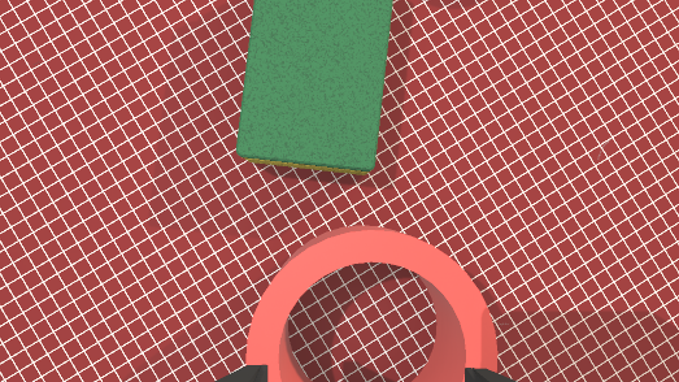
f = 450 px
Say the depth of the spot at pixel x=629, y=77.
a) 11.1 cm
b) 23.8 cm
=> b) 23.8 cm
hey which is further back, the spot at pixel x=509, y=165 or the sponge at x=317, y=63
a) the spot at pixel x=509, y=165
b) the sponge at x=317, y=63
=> a) the spot at pixel x=509, y=165
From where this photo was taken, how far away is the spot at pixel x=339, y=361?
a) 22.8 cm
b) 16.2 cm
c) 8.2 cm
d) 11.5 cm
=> a) 22.8 cm
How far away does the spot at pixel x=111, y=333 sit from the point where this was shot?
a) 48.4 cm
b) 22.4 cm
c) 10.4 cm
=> b) 22.4 cm
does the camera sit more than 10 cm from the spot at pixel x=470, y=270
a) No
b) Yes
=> b) Yes
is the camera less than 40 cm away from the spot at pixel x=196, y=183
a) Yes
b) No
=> a) Yes
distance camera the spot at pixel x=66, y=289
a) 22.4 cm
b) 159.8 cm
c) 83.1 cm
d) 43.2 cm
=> a) 22.4 cm
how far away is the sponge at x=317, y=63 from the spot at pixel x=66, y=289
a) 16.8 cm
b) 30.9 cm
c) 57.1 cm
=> a) 16.8 cm
